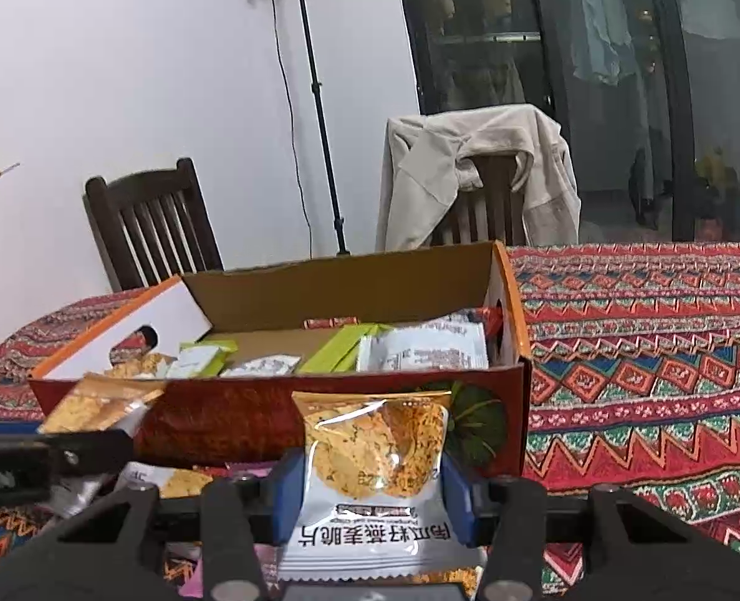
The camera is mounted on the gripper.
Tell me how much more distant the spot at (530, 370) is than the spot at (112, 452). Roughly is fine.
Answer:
Around 2 in deeper.
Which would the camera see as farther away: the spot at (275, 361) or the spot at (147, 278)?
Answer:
The farther one is the spot at (147, 278).
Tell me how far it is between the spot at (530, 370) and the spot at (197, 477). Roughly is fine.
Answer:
Around 7 in, point to point.
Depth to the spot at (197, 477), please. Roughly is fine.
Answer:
Somewhere near 9 in.
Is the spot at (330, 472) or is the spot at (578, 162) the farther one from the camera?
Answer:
The spot at (578, 162).
